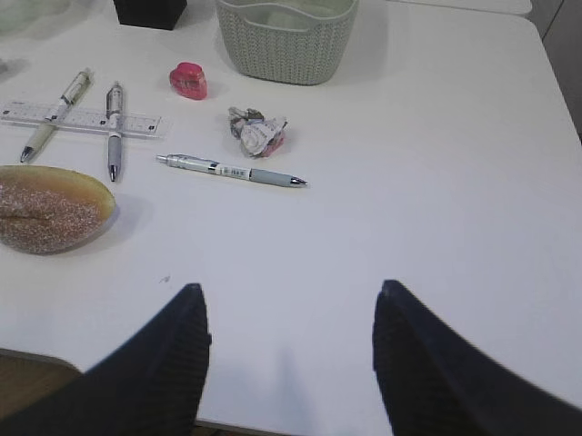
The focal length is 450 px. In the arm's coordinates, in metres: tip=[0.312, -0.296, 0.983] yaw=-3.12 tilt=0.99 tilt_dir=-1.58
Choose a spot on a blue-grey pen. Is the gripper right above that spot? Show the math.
Blue-grey pen: at (115, 93)
Going straight down, the gripper lands at: (270, 409)
Gap right in the picture ~ -0.168 m
Gap up in the picture ~ 0.321 m
Picture right, in the arm's axes = (cos(yaw), sin(yaw)) = (cos(-3.12), sin(-3.12)) = (-1.000, -0.022)
Picture up, in the arm's axes = (-sin(yaw), cos(yaw)) = (0.022, -1.000)
Move = gap right * picture right + gap up * picture up = -0.168 * (-1.000, -0.022) + 0.321 * (0.022, -1.000) = (0.175, -0.317) m
Goal = tip + move = (0.312, -0.296) + (0.175, -0.317) = (0.487, -0.613) m
Distance to move = sqrt(0.175**2 + (-0.317)**2) = 0.362 m
Lined up (within 0.02 m)? 0.362 >= 0.02, so no
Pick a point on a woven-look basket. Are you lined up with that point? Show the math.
Woven-look basket: at (289, 41)
Going straight down, the gripper lands at: (270, 409)
Gap right in the picture ~ 0.019 m
Gap up in the picture ~ 0.350 m
Picture right, in the arm's axes = (cos(yaw), sin(yaw)) = (cos(-3.12), sin(-3.12)) = (-1.000, -0.022)
Picture up, in the arm's axes = (-sin(yaw), cos(yaw)) = (0.022, -1.000)
Move = gap right * picture right + gap up * picture up = 0.019 * (-1.000, -0.022) + 0.350 * (0.022, -1.000) = (-0.011, -0.350) m
Goal = tip + move = (0.312, -0.296) + (-0.011, -0.350) = (0.301, -0.646) m
Distance to move = sqrt((-0.011)**2 + (-0.350)**2) = 0.350 m
Lined up (within 0.02 m)? 0.350 >= 0.02, so no
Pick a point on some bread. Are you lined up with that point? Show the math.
Bread: at (53, 208)
Going straight down, the gripper lands at: (270, 409)
Gap right in the picture ~ -0.163 m
Gap up in the picture ~ 0.136 m
Picture right, in the arm's axes = (cos(yaw), sin(yaw)) = (cos(-3.12), sin(-3.12)) = (-1.000, -0.022)
Picture up, in the arm's axes = (-sin(yaw), cos(yaw)) = (0.022, -1.000)
Move = gap right * picture right + gap up * picture up = -0.163 * (-1.000, -0.022) + 0.136 * (0.022, -1.000) = (0.166, -0.132) m
Goal = tip + move = (0.312, -0.296) + (0.166, -0.132) = (0.478, -0.428) m
Distance to move = sqrt(0.166**2 + (-0.132)**2) = 0.212 m
Lined up (within 0.02 m)? 0.212 >= 0.02, so no
